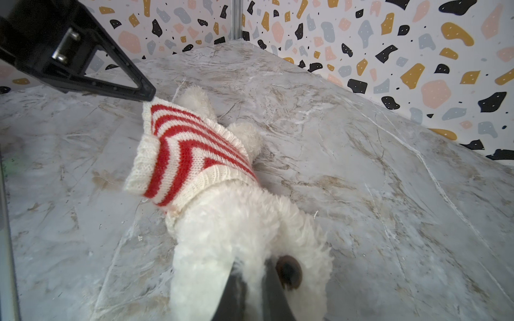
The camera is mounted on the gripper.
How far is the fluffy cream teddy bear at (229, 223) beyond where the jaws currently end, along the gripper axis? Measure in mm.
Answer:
13 millimetres.
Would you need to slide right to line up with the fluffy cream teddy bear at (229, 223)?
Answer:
No.
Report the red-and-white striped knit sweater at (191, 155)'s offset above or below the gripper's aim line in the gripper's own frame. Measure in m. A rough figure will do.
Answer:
0.02 metres up.
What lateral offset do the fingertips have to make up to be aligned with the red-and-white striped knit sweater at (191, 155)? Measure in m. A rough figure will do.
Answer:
0.05 metres left.
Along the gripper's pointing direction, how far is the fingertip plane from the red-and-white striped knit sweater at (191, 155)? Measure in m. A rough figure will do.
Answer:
0.07 metres.
